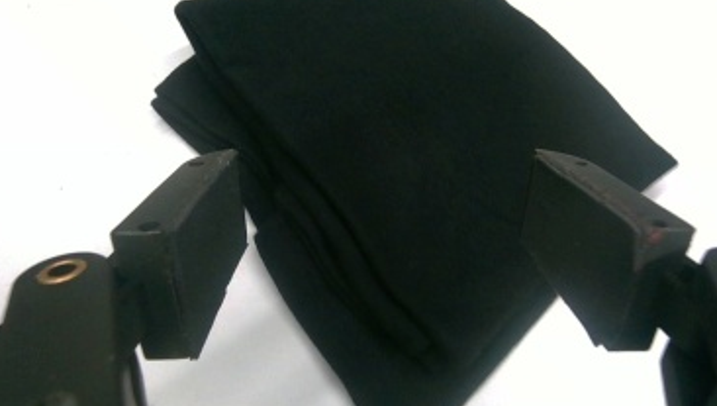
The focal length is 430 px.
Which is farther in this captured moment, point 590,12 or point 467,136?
point 590,12

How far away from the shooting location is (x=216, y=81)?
0.595 feet

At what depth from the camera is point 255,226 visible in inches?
7.15

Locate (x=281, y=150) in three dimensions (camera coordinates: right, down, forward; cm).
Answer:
(-3.1, -2.1, 17.2)

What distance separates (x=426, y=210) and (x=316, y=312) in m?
0.060

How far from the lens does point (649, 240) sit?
0.239 ft

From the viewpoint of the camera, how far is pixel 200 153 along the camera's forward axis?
193 millimetres

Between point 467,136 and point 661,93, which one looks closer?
point 467,136

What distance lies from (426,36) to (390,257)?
0.108 metres

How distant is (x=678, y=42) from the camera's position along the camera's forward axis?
0.836 ft

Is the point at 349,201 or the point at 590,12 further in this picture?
the point at 590,12

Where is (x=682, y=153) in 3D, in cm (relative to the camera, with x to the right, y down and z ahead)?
(17.3, -2.6, 22.3)

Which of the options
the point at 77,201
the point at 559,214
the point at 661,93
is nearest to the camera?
the point at 559,214

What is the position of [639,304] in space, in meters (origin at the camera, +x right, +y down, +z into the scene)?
(0.051, 0.019, 0.076)

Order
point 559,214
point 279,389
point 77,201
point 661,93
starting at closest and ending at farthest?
point 559,214
point 279,389
point 77,201
point 661,93

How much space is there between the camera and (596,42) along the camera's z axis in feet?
0.815

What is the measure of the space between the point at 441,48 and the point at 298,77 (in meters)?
0.069

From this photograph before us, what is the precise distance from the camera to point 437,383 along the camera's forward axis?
0.162 m

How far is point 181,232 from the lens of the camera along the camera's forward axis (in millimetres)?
76

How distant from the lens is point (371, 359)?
0.162 metres

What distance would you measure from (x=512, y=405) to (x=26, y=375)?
0.164 m

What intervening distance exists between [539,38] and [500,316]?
0.449 feet

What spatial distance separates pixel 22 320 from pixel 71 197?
141 millimetres
